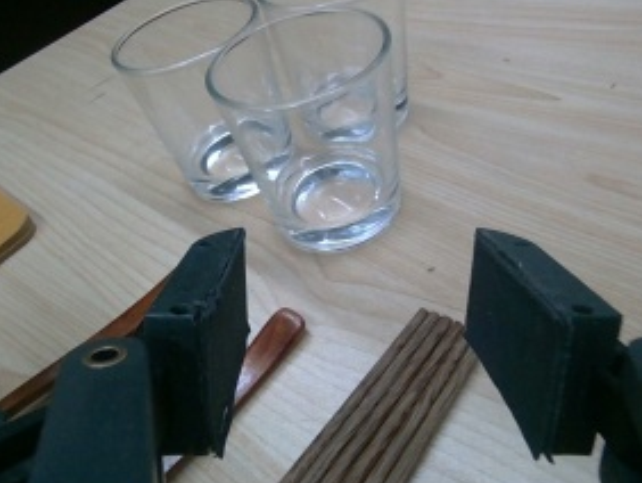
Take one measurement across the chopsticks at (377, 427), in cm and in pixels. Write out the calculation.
Physical size ≈ 3.1 cm
Edges: (346, 402), (418, 461)
Size in pixels = sqrt((418 - 346)^2 + (461 - 402)^2) = 93 px
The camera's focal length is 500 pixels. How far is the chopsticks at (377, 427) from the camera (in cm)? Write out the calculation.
Distance from the camera = focal length * physical size / size in pixels = 500 * 3.1 / 93 = 16.7 cm
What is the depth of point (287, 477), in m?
0.164
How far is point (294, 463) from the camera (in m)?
0.167
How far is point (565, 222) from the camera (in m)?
0.212
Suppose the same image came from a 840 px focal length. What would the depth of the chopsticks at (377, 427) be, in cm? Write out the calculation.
Distance from the camera = focal length * physical size / size in pixels = 840 * 3.1 / 93 = 28.0 cm
